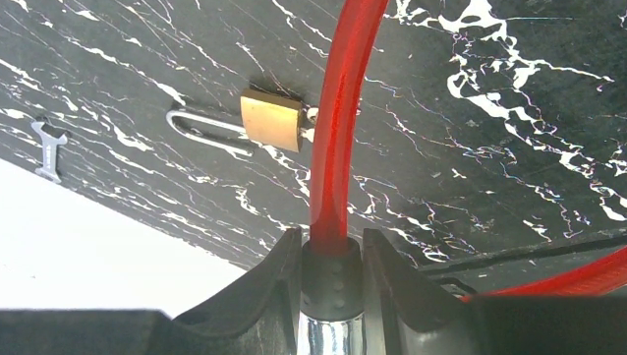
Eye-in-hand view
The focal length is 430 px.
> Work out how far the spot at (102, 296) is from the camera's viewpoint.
It's about 68.9 cm away.
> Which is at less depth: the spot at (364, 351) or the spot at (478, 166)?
The spot at (364, 351) is closer.
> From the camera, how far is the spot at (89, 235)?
Approximately 70.4 cm.
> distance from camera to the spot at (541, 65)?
The spot at (541, 65) sits about 23.3 cm away.
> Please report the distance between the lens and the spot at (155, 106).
Depth: 38.9 cm.
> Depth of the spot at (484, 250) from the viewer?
About 44.0 cm.
